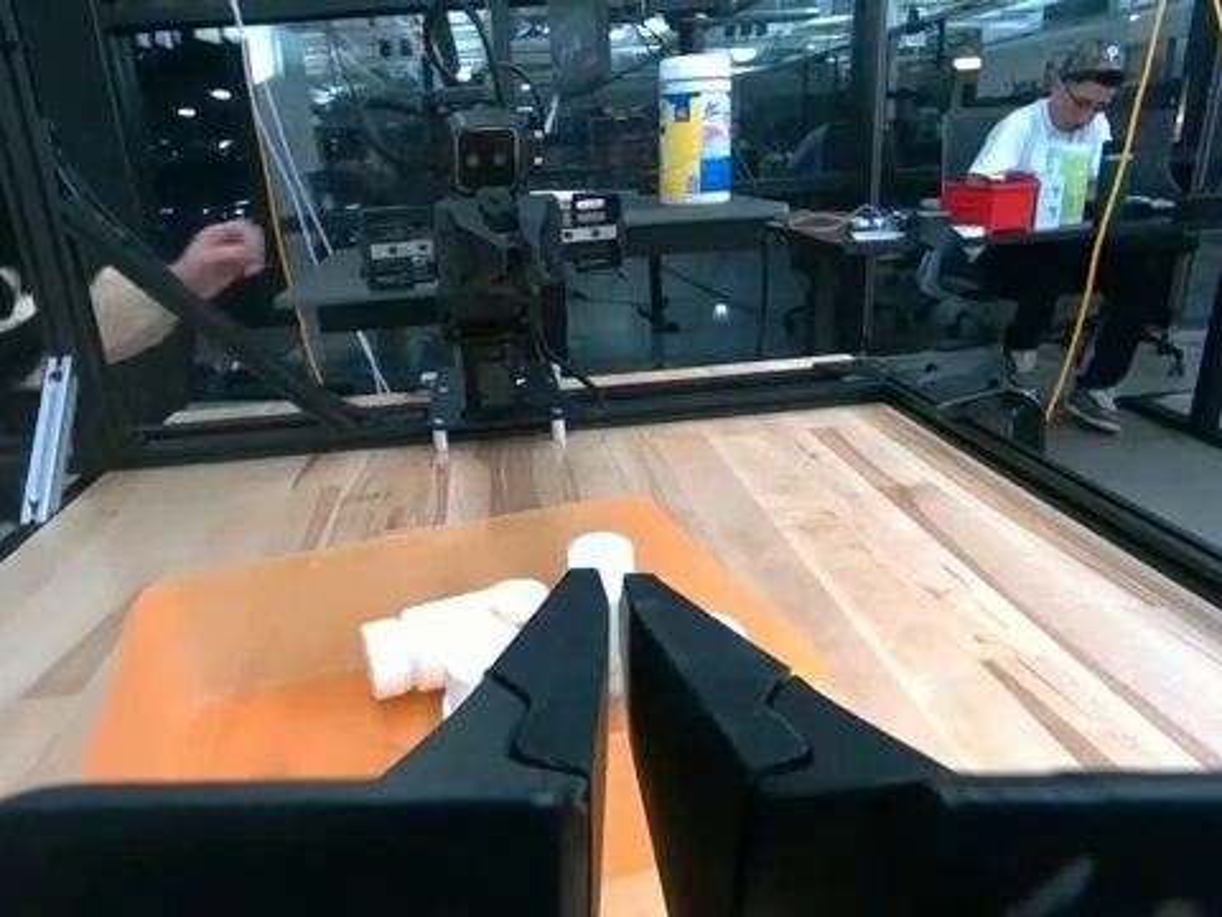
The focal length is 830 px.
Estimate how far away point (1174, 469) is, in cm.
284.0
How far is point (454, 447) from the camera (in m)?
0.75
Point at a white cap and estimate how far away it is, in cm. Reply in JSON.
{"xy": [390, 666], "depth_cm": 37.9}
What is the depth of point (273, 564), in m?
0.40
